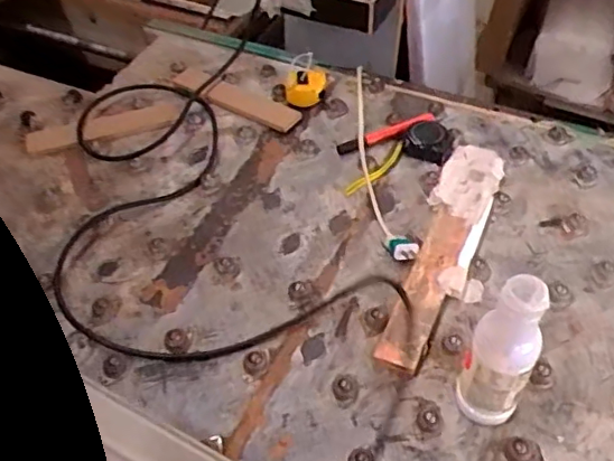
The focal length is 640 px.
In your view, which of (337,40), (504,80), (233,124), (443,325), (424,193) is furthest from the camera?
(504,80)

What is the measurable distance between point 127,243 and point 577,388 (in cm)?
56.0

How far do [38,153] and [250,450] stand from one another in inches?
21.65

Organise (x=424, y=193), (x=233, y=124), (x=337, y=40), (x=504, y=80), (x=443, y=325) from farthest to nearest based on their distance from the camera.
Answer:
1. (x=504, y=80)
2. (x=337, y=40)
3. (x=233, y=124)
4. (x=424, y=193)
5. (x=443, y=325)

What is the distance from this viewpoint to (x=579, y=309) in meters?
0.73

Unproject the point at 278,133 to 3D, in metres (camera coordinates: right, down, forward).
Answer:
(-0.043, -0.146, 0.962)

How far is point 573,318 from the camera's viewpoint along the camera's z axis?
0.72 meters

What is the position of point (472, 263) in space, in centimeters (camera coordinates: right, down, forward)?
(19.8, 4.0, 76.6)

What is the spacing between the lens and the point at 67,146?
931 millimetres

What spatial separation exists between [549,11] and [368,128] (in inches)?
51.22

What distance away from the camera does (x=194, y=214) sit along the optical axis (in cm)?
85.8

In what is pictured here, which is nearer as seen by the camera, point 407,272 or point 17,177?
point 407,272

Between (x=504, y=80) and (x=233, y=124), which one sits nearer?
(x=233, y=124)

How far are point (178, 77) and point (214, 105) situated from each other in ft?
0.35

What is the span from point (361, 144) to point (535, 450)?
476mm

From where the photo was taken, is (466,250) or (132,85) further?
(132,85)

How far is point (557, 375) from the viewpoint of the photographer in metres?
0.68

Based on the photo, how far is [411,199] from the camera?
2.798 ft

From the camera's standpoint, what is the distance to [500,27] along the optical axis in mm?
2038

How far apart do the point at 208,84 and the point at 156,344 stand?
465 mm

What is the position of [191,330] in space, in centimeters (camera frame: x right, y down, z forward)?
(-13.3, 11.5, 73.3)

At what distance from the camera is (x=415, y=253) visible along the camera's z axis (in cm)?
77.6

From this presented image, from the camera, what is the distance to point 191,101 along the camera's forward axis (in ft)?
3.27
